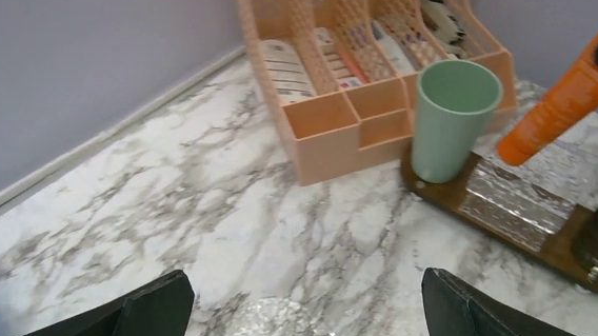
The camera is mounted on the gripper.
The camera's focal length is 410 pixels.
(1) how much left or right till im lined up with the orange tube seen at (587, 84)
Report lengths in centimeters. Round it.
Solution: Estimate: 19 centimeters right.
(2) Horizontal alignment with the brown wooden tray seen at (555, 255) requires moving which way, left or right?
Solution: Right, I think.
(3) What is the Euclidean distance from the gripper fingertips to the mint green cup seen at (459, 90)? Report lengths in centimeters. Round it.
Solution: 40 centimeters away.
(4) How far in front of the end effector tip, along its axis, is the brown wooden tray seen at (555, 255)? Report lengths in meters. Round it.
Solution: About 0.19 meters, forward only.
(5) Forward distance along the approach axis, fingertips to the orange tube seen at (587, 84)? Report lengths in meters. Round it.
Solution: Approx. 0.17 meters.
